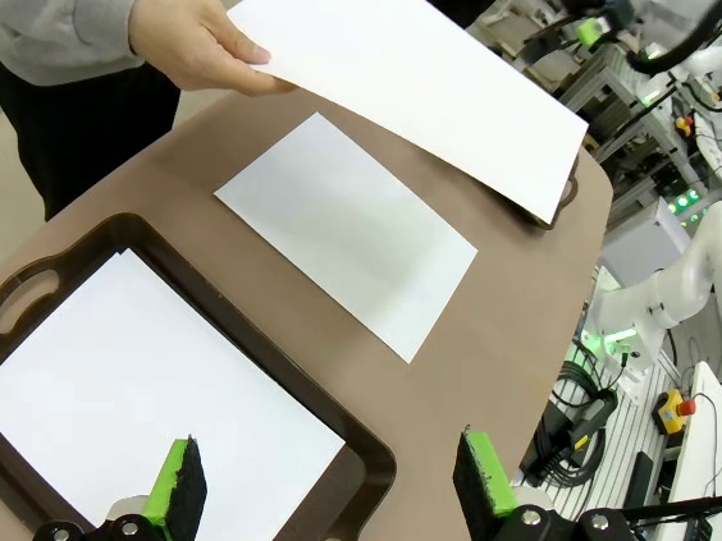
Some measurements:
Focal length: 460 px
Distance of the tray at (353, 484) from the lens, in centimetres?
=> 44.0cm
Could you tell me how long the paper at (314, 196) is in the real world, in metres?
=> 0.292m
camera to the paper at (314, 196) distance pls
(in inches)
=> 21.7in
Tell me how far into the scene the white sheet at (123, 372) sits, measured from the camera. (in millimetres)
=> 402mm
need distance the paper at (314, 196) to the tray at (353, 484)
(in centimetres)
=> 33.4cm
